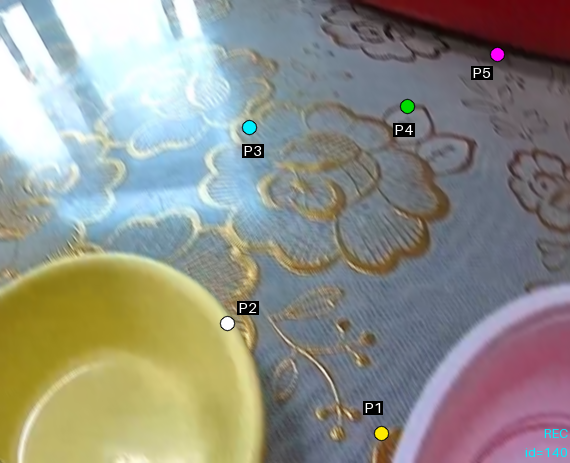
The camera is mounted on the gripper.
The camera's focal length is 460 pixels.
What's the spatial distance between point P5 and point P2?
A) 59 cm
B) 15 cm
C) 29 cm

C

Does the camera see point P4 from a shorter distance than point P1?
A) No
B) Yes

A

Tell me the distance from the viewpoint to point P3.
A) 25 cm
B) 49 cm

A

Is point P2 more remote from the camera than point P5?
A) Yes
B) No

B

